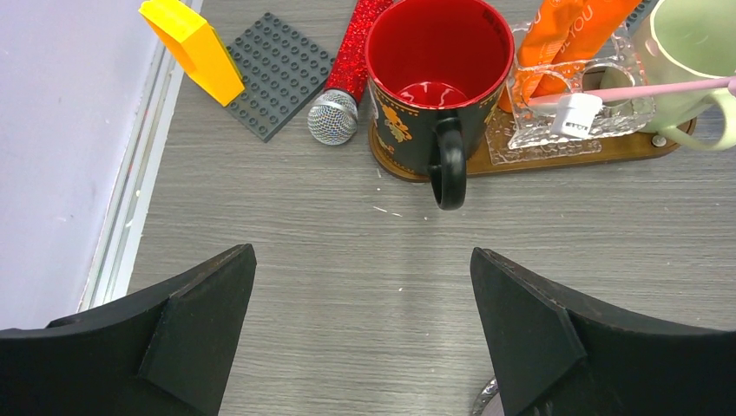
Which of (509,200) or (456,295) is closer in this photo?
(456,295)

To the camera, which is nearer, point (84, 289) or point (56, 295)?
point (56, 295)

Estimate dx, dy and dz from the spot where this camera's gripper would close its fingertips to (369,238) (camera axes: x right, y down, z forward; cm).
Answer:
(0.4, 1.1, 21.4)

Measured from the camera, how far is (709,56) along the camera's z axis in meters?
0.32

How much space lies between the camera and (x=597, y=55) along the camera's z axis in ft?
0.94

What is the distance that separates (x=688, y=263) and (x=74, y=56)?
64.4cm

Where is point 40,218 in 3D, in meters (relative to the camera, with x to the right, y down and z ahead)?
(-0.327, 0.010, 0.370)

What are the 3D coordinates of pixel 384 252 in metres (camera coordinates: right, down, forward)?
(0.016, 0.042, 0.358)

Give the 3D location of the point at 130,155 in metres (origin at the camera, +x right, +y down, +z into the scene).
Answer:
(-0.296, -0.067, 0.464)

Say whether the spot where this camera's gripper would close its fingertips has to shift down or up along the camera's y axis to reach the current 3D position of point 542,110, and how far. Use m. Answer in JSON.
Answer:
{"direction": "up", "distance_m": 0.090}

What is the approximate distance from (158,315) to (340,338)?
0.27 metres

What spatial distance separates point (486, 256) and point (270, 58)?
1.278ft

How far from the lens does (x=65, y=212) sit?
0.40m

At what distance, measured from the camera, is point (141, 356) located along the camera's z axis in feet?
0.25

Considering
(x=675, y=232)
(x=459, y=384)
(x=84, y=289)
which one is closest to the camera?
(x=459, y=384)

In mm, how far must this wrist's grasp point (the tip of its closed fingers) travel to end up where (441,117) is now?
139

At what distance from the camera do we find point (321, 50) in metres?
0.43

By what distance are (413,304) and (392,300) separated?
1.9cm

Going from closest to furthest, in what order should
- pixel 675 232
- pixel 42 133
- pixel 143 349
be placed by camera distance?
pixel 143 349, pixel 675 232, pixel 42 133

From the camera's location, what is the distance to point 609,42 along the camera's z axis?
0.29 m

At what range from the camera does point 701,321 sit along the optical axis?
1.033ft

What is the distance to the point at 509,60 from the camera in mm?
250

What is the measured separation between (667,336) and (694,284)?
1.207ft

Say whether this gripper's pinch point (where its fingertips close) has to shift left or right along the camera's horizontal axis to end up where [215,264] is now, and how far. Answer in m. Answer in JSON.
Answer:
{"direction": "left", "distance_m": 0.045}

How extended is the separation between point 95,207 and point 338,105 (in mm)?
316

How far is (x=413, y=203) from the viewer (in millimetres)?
371
